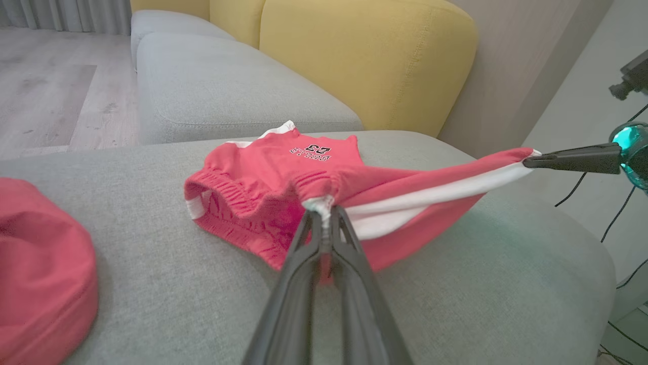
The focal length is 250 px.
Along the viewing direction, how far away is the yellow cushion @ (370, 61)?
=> 756 mm
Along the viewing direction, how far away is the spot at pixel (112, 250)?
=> 181 mm
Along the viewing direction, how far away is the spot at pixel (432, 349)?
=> 176 mm
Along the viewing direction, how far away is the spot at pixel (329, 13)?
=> 891 mm
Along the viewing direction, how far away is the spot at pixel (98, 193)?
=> 226 mm
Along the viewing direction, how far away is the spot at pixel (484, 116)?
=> 799 mm
